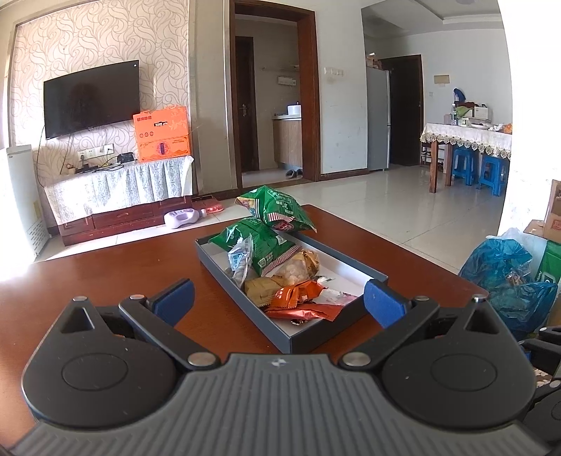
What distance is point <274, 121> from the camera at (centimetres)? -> around 374.0 centimetres
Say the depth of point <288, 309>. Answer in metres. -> around 0.326 metres
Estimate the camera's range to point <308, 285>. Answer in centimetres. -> around 34.8 centimetres
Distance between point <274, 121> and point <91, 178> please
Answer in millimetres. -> around 2825 millimetres
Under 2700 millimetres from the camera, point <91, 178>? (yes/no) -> yes
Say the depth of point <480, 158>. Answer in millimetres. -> around 2759 millimetres
